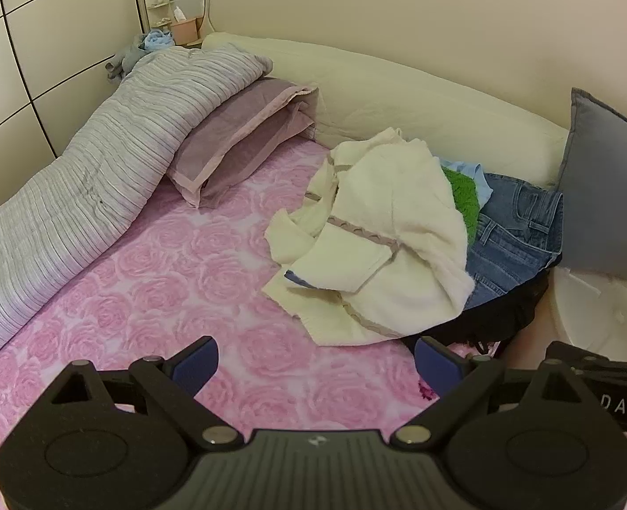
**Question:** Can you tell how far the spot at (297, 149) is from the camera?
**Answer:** about 97.1 centimetres

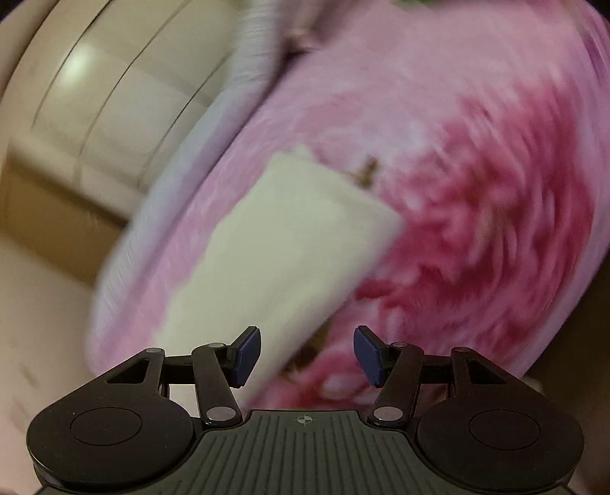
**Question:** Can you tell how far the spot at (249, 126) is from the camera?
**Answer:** about 72.7 centimetres

